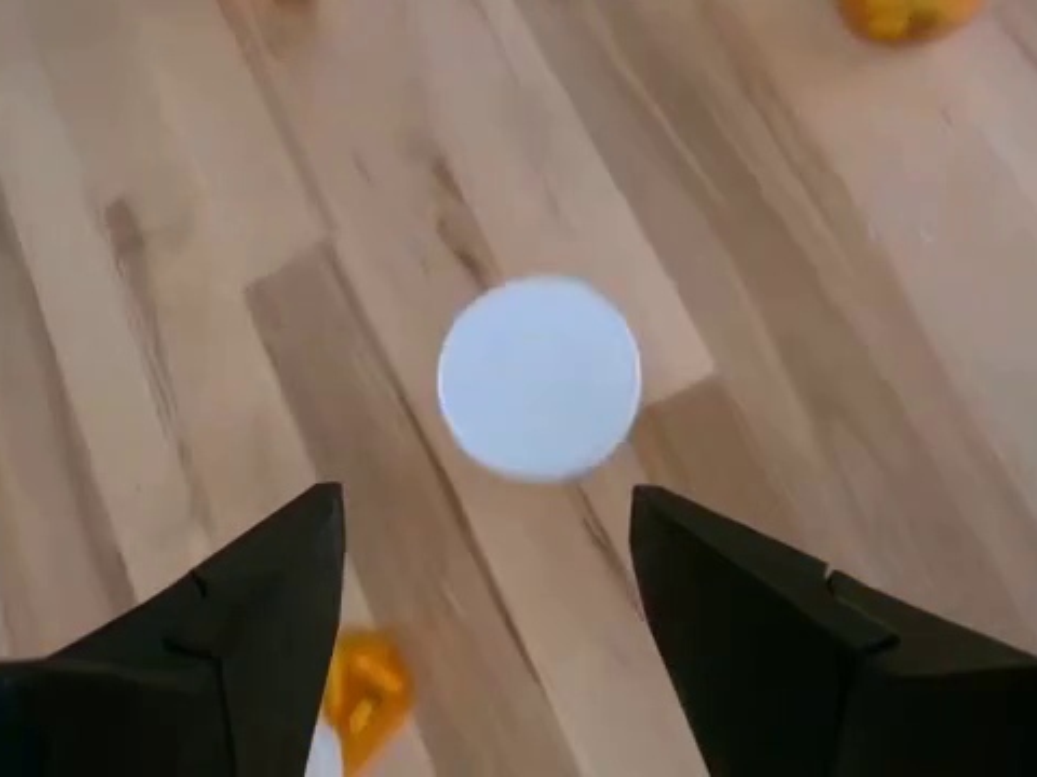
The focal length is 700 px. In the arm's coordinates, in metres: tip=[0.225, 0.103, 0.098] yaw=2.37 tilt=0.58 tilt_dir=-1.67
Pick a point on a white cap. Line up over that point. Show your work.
White cap: pixel (543, 374)
Spot straight below the gripper: (559, 494)
Offset right in the picture: about -0.002 m
Offset up in the picture: about 0.025 m
Picture right, in the arm's axes = (cos(yaw), sin(yaw)) = (cos(2.37), sin(2.37)) = (-0.717, 0.697)
Picture up, in the arm's axes = (-sin(yaw), cos(yaw)) = (-0.697, -0.717)
Move = offset right * picture right + offset up * picture up = -0.002 * (-0.717, 0.697) + 0.025 * (-0.697, -0.717) = (-0.016, -0.019) m
Target = tip + move = (0.225, 0.103) + (-0.016, -0.019) = (0.209, 0.084) m
Length of the move = sqrt((-0.016)^2 + (-0.019)^2) = 0.025 m
Lined up to begin with (within 0.02 m)? 0.025 >= 0.02, so no
